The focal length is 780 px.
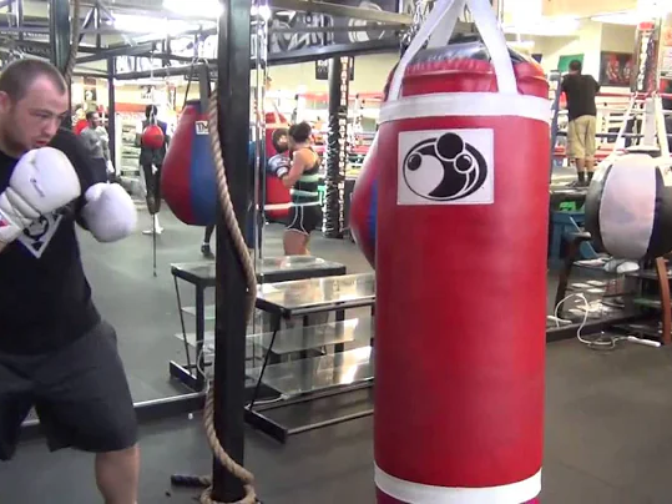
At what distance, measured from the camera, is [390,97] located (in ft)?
4.87

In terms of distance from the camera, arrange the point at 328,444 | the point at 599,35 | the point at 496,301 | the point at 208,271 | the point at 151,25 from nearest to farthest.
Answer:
the point at 496,301
the point at 328,444
the point at 208,271
the point at 151,25
the point at 599,35

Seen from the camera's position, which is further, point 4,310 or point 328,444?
point 328,444

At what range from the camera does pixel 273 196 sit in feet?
17.5

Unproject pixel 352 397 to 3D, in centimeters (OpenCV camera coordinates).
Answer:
(8, 75, 403)

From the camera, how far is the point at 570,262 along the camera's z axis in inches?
225

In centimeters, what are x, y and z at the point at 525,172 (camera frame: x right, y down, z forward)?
(34, -14, 139)

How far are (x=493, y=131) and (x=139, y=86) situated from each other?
1603 cm

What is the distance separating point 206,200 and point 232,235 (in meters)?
1.02

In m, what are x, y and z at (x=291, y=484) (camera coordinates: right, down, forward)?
(-0.17, 0.89, 3.01)

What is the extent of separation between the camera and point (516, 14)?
4169 millimetres

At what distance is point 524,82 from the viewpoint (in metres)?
1.40

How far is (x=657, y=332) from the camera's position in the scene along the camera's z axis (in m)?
5.50

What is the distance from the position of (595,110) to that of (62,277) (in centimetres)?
715

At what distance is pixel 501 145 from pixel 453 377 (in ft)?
1.38

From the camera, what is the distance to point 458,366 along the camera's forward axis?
1392 millimetres

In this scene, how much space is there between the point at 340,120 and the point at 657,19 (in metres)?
5.70

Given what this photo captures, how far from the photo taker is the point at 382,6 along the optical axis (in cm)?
488

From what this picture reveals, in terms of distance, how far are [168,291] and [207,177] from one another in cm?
339

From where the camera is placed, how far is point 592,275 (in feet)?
25.7

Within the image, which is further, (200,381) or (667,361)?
(667,361)

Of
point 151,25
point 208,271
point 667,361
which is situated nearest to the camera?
point 208,271

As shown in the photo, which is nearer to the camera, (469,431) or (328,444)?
(469,431)
